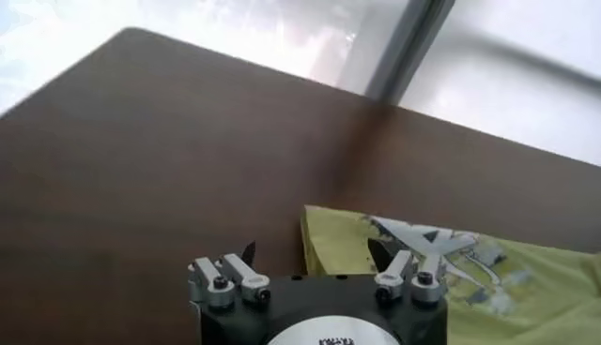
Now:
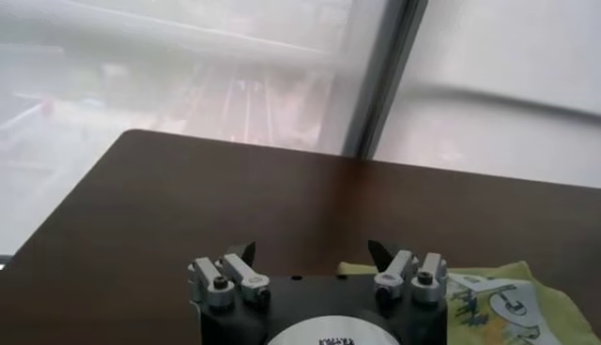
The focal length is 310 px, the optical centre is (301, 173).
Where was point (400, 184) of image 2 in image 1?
[430, 129]
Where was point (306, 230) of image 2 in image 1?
[327, 156]
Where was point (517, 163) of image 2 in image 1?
[546, 136]
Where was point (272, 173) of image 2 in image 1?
[293, 93]
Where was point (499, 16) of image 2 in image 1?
out of view
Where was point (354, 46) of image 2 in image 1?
out of view
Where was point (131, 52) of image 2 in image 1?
out of view
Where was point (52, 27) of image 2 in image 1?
out of view
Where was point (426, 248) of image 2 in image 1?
[455, 197]
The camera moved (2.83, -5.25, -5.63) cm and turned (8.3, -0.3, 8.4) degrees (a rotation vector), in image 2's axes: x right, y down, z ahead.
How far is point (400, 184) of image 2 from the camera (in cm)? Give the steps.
In image 1: (430, 129)
Lens distortion: small
With the camera's turn undone = (430, 129) rotated by (-8.3, 0.3, -8.4) degrees = (426, 156)
Disparity in y = 156 - 184 = -28 px
Pixels from centre = 156 - 173 = -17 px
Depth = (focal length * move down - pixels from centre * move ahead) / disparity = (310 * (-5.25) - (-17) * (-5.63)) / (-28) = (-1627.5 - 95.71) / (-28) = -1723.21 / (-28) = 61.5 cm
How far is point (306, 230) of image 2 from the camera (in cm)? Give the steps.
In image 1: (327, 156)
Lens distortion: small
With the camera's turn undone = (327, 156) rotated by (-8.3, 0.3, -8.4) degrees = (329, 197)
Disparity in y = 197 - 230 = -33 px
Pixels from centre = 197 - 173 = 24 px
Depth = (focal length * move down - pixels from centre * move ahead) / disparity = (310 * (-5.25) - 24 * (-5.63)) / (-33) = (-1627.5 - (-135.12)) / (-33) = -1492.38 / (-33) = 45.2 cm
